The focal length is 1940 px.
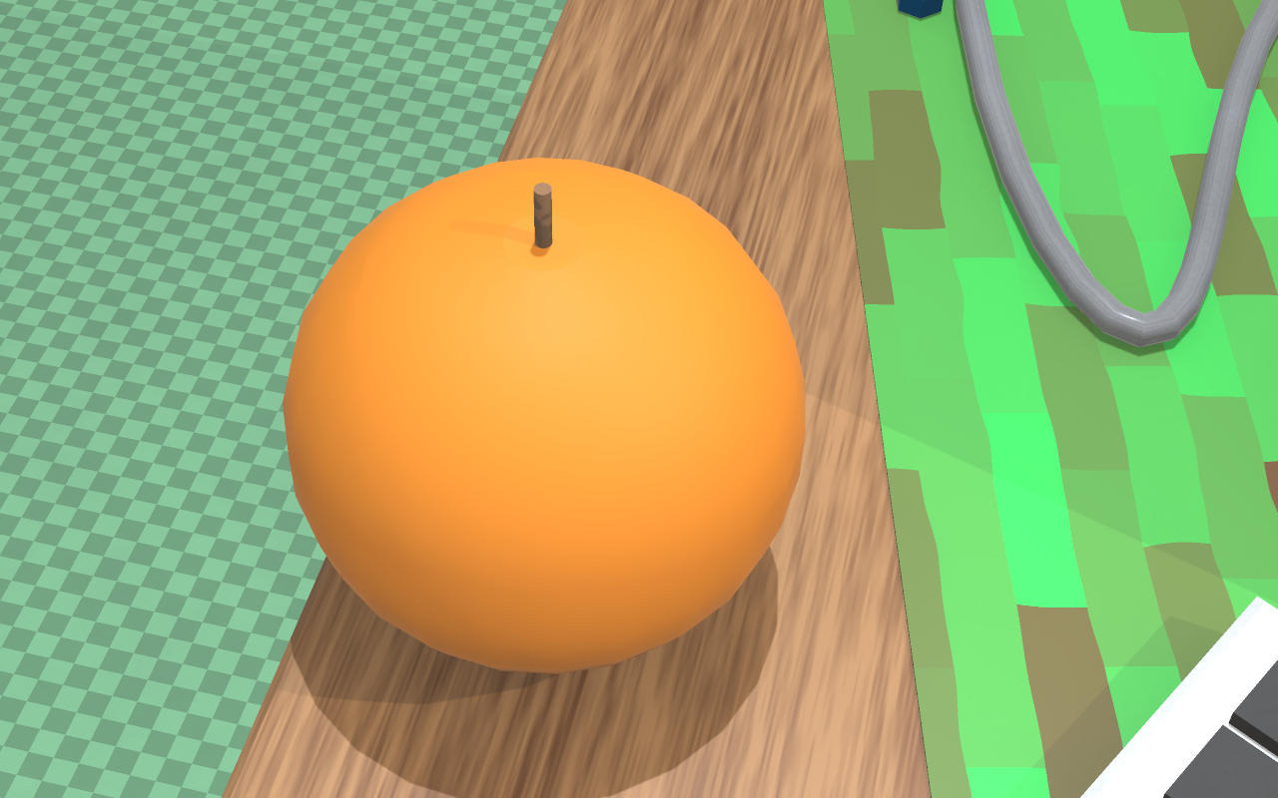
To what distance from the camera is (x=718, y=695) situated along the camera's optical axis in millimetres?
313

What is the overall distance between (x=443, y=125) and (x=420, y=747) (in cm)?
140.9

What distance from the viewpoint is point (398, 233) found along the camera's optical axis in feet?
0.93

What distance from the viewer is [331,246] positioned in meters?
1.57

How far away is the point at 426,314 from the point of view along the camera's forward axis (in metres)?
0.27

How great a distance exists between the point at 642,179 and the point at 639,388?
4.3cm

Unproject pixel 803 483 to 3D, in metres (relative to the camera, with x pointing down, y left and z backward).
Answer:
(0.015, -0.029, -0.342)

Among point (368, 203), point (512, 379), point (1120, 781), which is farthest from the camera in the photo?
point (368, 203)

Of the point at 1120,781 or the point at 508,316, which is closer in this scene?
the point at 508,316

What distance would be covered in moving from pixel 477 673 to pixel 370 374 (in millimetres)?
66

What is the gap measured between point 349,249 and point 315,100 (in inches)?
56.86

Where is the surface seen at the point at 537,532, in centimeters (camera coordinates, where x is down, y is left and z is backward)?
(1.8, 1.4, -26.6)

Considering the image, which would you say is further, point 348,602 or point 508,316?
point 348,602

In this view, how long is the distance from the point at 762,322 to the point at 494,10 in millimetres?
1548

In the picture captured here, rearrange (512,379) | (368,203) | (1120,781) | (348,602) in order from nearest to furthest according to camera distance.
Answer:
1. (512,379)
2. (1120,781)
3. (348,602)
4. (368,203)

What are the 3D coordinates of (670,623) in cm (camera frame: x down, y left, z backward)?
(3.3, -0.5, -28.5)

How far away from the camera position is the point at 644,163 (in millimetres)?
397

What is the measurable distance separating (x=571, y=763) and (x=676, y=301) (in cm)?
7.9

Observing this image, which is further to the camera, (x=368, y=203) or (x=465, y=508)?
(x=368, y=203)

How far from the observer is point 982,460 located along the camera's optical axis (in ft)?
1.14

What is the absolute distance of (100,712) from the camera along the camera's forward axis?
4.197 ft

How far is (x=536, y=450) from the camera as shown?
26.3 cm

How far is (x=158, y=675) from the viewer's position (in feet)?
4.26
